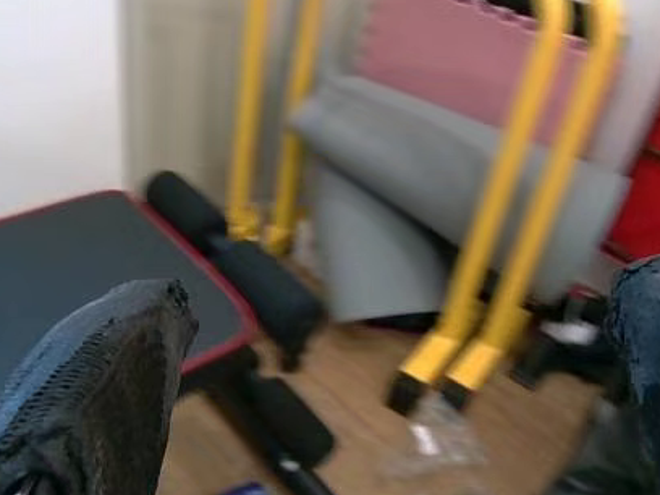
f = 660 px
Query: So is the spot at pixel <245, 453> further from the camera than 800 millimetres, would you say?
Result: Yes
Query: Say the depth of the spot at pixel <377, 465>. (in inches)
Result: That's 42.2 inches.
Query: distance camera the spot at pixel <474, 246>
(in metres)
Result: It's roughly 1.141 metres from the lens.
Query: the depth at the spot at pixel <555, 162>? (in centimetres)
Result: 103.1 centimetres from the camera.
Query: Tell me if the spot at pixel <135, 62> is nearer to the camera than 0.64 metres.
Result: No
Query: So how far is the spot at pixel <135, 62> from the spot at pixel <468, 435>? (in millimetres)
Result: Approximately 839 millimetres.
